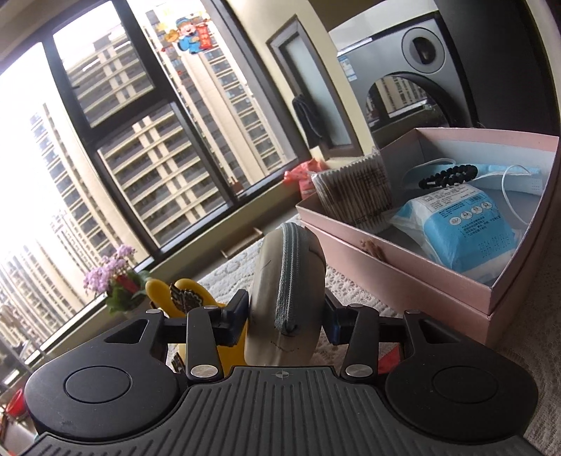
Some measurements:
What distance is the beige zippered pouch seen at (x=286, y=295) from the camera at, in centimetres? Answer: Roughly 11.4 cm
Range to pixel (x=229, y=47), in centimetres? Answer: Roughly 163.0 cm
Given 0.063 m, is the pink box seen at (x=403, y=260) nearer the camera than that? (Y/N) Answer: N
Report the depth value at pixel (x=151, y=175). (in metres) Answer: Roughly 1.616 m
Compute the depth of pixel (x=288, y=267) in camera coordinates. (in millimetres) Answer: Roughly 121 mm
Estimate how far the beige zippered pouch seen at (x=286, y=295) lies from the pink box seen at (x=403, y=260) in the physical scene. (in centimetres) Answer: Roughly 6.9 cm
